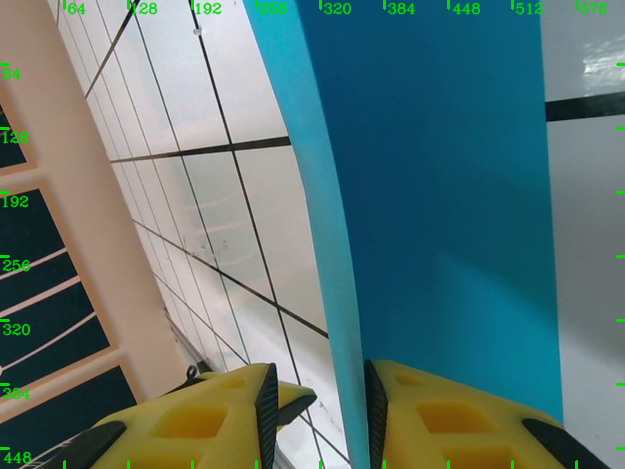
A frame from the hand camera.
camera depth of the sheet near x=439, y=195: 3.9 inches.
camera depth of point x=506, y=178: 3.4 inches.
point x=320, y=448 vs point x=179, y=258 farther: Point x=179, y=258.
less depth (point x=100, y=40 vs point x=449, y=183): Point x=449, y=183.
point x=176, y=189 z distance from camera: 13.4 inches.
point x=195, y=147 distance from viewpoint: 10.2 inches.
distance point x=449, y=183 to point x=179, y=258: 15.8 inches.
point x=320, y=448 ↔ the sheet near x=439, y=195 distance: 9.7 inches.
